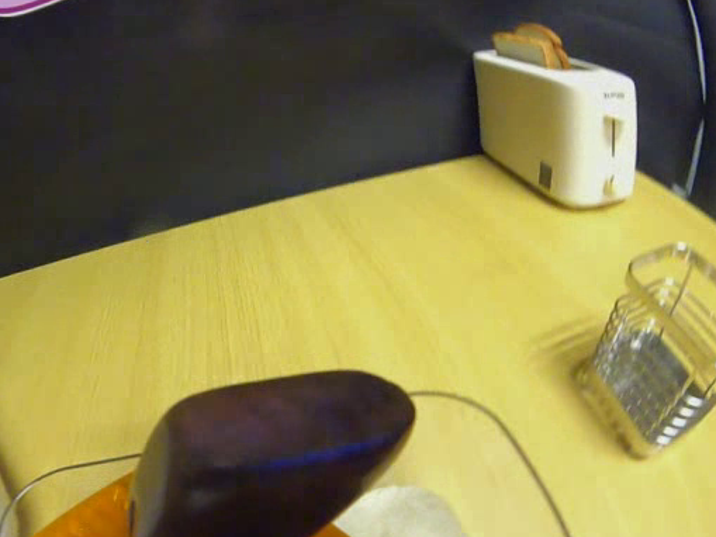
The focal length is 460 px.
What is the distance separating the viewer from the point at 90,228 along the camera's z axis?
44.4 centimetres

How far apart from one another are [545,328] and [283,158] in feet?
1.10

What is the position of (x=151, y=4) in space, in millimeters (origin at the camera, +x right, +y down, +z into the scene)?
(-147, -262, 300)

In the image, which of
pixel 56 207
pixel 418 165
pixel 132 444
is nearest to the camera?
pixel 132 444

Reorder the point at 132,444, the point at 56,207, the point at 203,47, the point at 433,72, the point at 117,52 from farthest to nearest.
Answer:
1. the point at 433,72
2. the point at 56,207
3. the point at 203,47
4. the point at 117,52
5. the point at 132,444

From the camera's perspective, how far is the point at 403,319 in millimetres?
378

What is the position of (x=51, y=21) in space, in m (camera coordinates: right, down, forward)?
(-0.225, -0.246, 0.262)

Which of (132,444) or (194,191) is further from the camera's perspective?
(194,191)

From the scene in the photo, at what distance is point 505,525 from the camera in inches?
8.64

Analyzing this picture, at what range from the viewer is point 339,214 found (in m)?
0.53

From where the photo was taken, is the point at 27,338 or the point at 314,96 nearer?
the point at 27,338

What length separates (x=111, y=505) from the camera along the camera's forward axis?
93 millimetres

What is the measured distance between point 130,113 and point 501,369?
40.7 cm

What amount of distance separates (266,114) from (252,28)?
0.11 meters

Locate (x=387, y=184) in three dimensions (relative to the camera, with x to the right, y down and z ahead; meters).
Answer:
(0.043, -0.119, 0.577)

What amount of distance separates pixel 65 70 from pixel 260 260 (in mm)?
287

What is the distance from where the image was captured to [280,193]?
52.6cm

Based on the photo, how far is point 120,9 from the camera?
0.945ft

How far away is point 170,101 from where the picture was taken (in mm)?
381

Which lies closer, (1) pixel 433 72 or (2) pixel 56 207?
(2) pixel 56 207

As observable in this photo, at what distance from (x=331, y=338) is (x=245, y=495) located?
0.32 m

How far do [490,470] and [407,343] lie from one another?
0.14 meters

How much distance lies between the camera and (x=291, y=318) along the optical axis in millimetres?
388
